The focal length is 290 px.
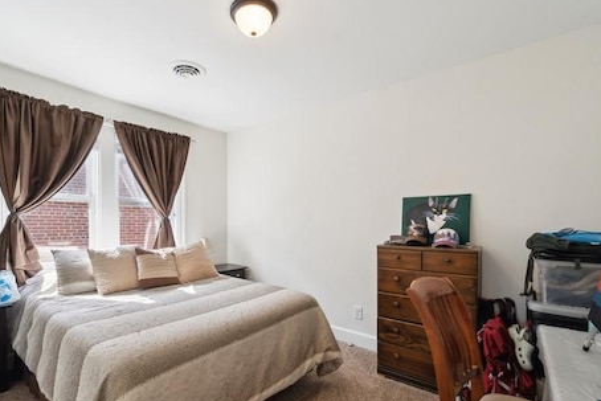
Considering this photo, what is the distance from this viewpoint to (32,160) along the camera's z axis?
7.68 feet

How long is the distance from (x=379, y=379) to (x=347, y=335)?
0.70m

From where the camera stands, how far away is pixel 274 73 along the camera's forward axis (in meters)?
2.61

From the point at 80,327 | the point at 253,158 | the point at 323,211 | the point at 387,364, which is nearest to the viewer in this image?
the point at 80,327

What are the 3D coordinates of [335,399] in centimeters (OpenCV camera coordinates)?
(24, 144, 202)

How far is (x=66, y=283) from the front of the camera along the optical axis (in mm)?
2110

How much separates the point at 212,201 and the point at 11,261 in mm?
2198

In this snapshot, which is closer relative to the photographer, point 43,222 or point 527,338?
point 527,338

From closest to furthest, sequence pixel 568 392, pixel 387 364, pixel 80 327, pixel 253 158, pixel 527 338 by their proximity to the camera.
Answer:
pixel 568 392 → pixel 80 327 → pixel 527 338 → pixel 387 364 → pixel 253 158

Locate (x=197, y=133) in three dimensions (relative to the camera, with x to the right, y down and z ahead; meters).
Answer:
(-1.39, -0.87, 3.83)

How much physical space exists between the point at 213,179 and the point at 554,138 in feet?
11.3

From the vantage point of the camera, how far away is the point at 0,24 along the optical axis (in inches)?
72.0

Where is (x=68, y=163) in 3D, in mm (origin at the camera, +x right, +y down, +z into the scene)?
(-2197, -340, 2562)

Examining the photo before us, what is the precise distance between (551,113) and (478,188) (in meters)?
0.65

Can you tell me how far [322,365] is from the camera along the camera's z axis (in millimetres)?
2196

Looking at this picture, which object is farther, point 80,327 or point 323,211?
point 323,211

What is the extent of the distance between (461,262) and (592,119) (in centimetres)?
123

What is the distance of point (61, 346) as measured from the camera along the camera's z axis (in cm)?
138

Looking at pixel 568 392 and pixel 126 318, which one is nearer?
pixel 568 392

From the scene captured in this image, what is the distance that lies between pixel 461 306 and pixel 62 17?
2826 mm

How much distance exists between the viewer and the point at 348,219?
121 inches

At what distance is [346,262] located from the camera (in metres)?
3.07

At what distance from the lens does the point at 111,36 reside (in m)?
2.01
